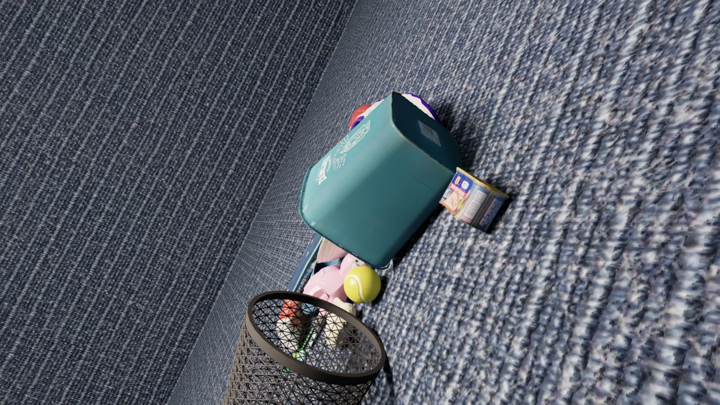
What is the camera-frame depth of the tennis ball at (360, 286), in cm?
90.2
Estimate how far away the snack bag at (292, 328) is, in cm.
116.9
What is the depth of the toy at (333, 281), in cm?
101.5
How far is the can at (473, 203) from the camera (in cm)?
69.7
